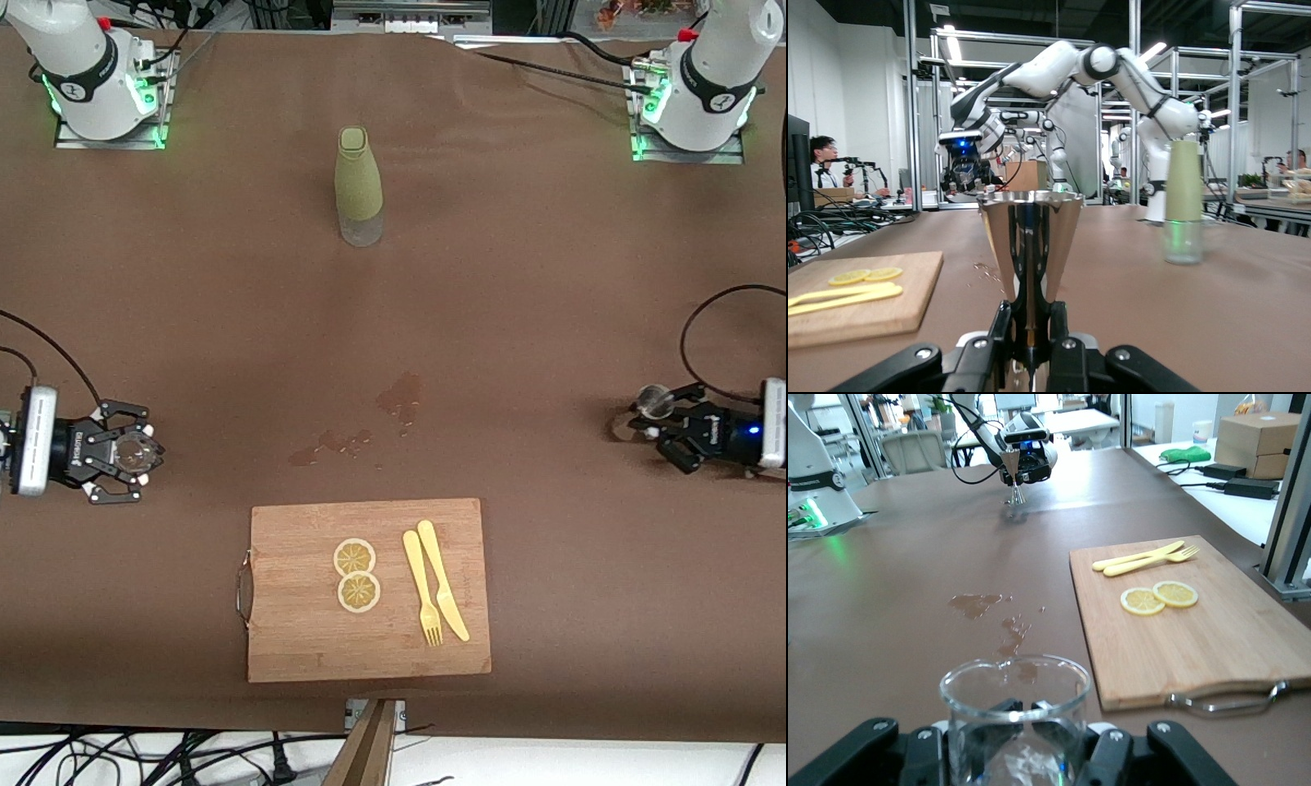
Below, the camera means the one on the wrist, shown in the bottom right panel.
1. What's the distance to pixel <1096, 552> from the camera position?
0.550 m
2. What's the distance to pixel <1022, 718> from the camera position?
0.111 m
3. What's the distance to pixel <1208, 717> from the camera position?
0.288 m
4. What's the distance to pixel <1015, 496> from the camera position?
0.920 m
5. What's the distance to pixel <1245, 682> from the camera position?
0.297 m
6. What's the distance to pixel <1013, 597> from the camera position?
0.496 m
